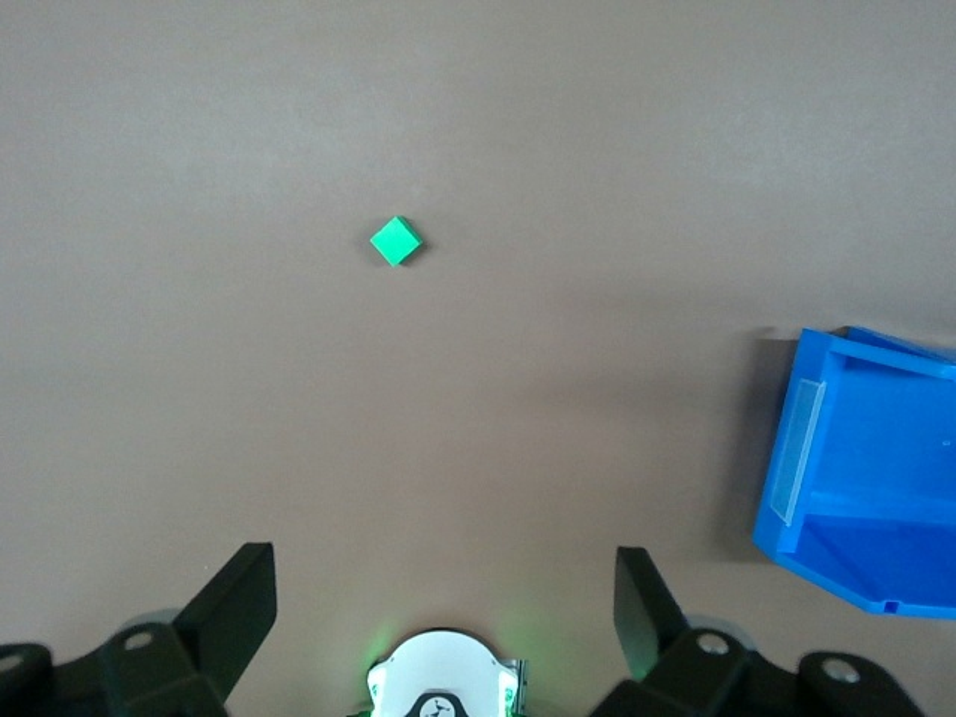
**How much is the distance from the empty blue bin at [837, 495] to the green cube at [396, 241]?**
0.560 m.

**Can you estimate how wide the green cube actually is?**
0.036 m.

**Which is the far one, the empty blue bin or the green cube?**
The empty blue bin.

